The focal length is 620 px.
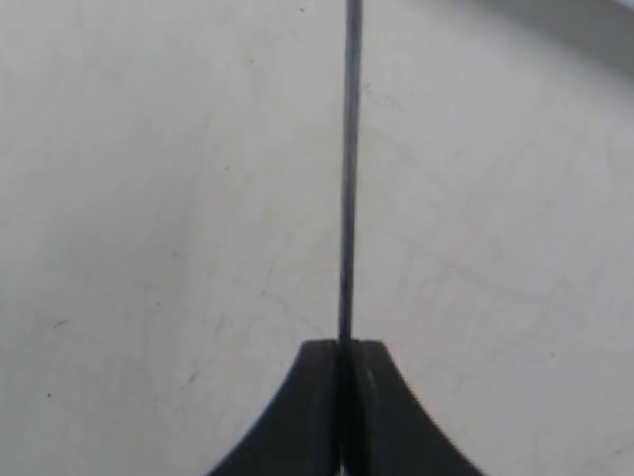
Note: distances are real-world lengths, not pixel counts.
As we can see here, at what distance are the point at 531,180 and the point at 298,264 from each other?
67 mm

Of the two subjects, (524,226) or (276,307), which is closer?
(524,226)

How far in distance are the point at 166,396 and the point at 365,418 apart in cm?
12.1

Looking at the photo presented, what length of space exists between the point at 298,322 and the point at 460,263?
4.9cm

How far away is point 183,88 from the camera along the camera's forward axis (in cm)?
17.5

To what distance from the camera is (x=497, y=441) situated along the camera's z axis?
17.0cm

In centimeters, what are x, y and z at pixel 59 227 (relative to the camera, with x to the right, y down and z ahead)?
(-7.8, -0.3, 19.3)

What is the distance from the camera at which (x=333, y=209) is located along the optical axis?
17.0 cm

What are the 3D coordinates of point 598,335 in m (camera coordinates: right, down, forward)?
(0.072, 0.025, 0.158)

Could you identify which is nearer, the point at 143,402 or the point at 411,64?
the point at 411,64

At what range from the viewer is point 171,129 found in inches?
7.00

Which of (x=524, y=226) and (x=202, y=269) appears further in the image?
(x=202, y=269)

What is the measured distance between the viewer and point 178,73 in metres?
0.174

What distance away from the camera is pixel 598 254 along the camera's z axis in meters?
0.154

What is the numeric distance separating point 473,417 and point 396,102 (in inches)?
3.48

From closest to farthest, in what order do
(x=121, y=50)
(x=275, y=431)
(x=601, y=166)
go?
(x=275, y=431), (x=601, y=166), (x=121, y=50)

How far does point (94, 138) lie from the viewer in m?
0.185

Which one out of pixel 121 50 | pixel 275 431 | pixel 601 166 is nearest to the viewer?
pixel 275 431

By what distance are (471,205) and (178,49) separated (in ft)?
0.299

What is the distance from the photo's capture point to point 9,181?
0.638ft

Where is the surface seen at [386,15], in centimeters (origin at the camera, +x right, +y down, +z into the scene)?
(1.8, -5.7, 15.7)

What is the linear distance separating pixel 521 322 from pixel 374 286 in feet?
0.131

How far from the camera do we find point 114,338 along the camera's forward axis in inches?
7.68
